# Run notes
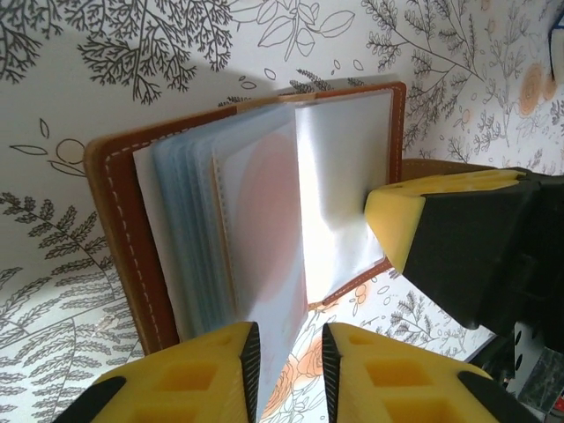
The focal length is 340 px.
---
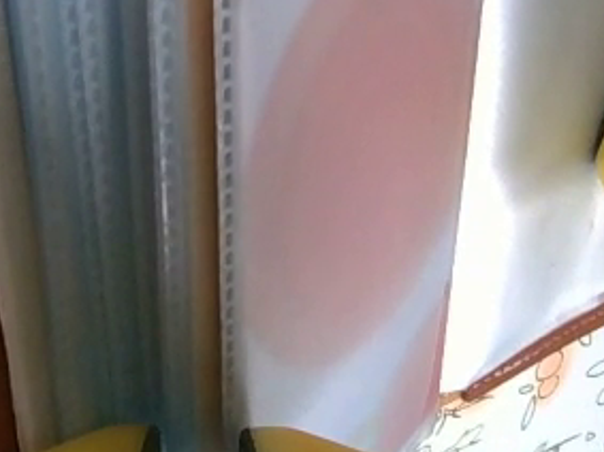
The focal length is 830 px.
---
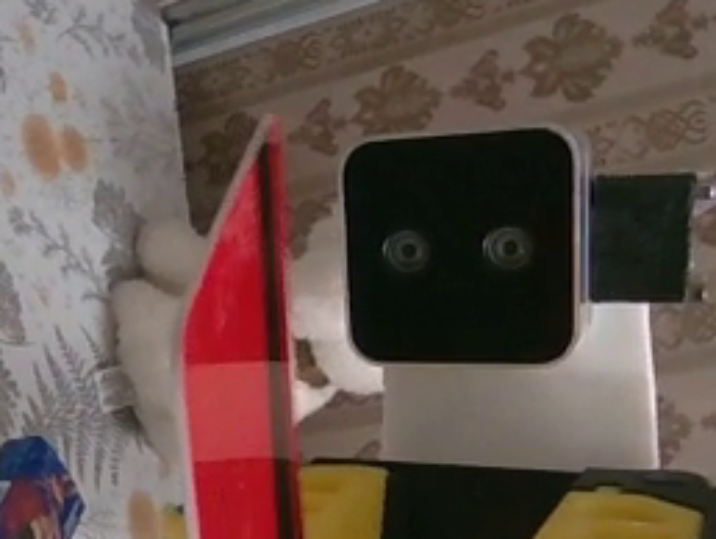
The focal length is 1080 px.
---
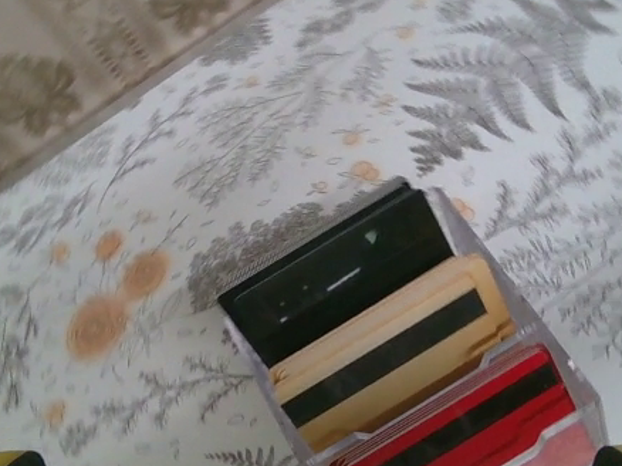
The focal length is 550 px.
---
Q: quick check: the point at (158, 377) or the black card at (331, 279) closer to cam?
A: black card at (331, 279)
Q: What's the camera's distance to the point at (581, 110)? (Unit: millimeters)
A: 302
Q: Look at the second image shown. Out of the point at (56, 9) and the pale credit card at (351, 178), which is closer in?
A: point at (56, 9)
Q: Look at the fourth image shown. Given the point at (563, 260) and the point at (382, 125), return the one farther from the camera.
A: point at (382, 125)
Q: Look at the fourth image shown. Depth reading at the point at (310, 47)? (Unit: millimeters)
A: 390
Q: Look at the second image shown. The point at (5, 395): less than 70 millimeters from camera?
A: nope
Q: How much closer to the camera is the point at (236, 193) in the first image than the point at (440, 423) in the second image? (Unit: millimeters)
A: 81
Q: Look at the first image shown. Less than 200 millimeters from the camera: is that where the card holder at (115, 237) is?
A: yep
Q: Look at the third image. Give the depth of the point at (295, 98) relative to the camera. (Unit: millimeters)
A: 922
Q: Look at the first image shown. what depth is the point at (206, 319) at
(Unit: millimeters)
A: 101
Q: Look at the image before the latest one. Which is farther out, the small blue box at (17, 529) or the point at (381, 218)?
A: small blue box at (17, 529)
